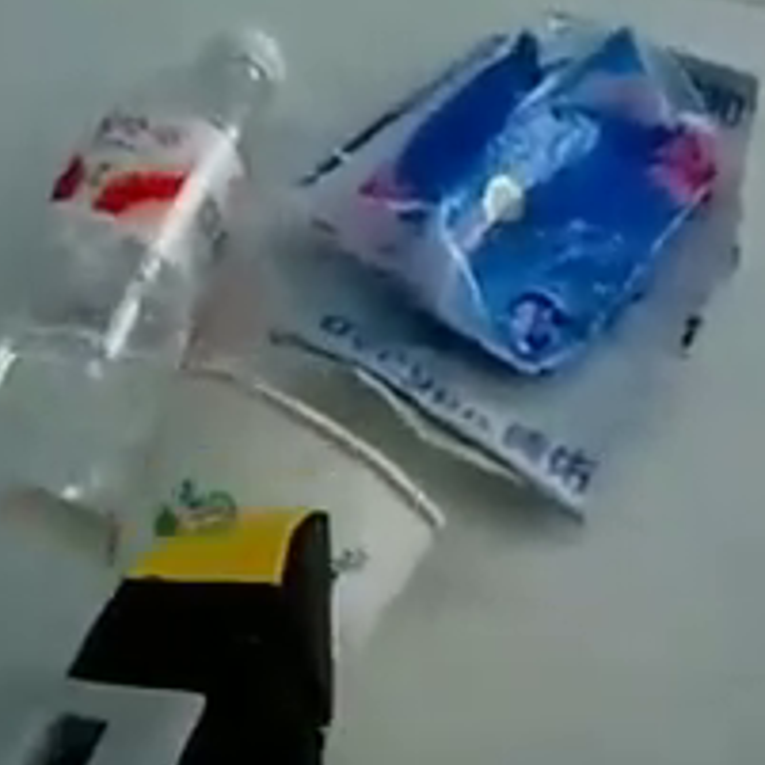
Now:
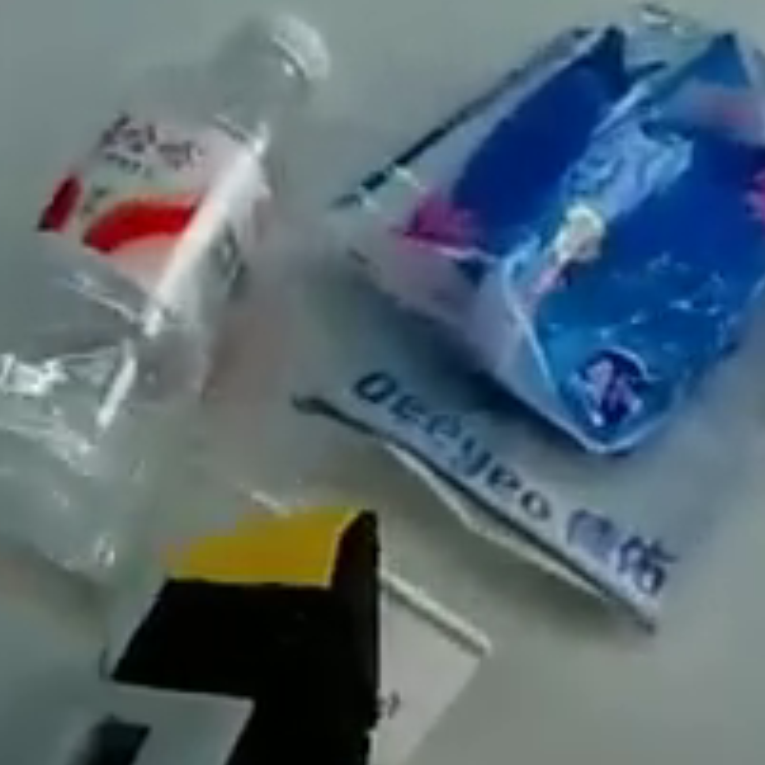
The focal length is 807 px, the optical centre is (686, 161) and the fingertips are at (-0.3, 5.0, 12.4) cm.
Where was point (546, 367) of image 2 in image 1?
[479, 298]
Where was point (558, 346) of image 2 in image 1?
[489, 286]
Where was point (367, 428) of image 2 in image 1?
[332, 355]
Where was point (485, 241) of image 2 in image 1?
[424, 194]
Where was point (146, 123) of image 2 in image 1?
[138, 114]
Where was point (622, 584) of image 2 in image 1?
[551, 483]
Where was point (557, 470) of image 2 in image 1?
[492, 390]
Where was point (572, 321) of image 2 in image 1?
[501, 268]
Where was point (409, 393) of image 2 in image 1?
[364, 332]
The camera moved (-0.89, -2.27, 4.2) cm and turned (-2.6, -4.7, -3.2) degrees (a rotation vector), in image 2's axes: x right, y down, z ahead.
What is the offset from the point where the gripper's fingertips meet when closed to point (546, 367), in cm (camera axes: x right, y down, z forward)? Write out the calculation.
Same point in image 1: (479, 298)
Lens distortion: small
Corrected for the turn = (479, 298) rotated by (2.6, 4.7, 3.2) degrees = (543, 249)
Shift in y = 249 − 367 = -118 px
Pixels from centre = 249 − 161 = 88 px
Depth = (focal length × move down − pixels from centre × move ahead) / shift = (807 × (-2.27) − 88 × 4.2) / (-118) = (-1831.89 − 369.6) / (-118) = -2201.49 / (-118) = 18.7 cm
Right of the camera ≈ -3.3 cm
Down from the camera ≈ 4.9 cm
From the fingertips = (right, down, depth) − fingertips = (-3.3, 4.9, 18.7) − (-0.3, 5.0, 12.4) = (-3.0, -0.1, 6.3) cm
Between the fingers? no
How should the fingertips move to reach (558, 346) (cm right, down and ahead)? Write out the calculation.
Same point in image 1: (489, 286)
Lens distortion: small
Corrected for the turn = (489, 286) rotated by (2.6, 4.7, 3.2) degrees = (553, 238)
Shift in y = 238 − 346 = -108 px
Pixels from centre = 238 − 161 = 77 px
Depth = (focal length × move down − pixels from centre × move ahead) / shift = (807 × (-2.27) − 77 × 4.2) / (-108) = (-1831.89 − 323.4) / (-108) = -2155.29 / (-108) = 20.0 cm
Right of the camera = (x − centre x) × depth / focal length = (558 − 686) × 20.0 / 807 = -3.2 cm
Down from the camera = (y − centre y) × depth / focal length = (346 − 161) × 20.0 / 807 = 4.6 cm
From the fingertips = (right, down, depth) − fingertips = (-3.2, 4.6, 20.0) − (-0.3, 5.0, 12.4) = (-2.9, -0.4, 7.6) cm
Between the fingers? no
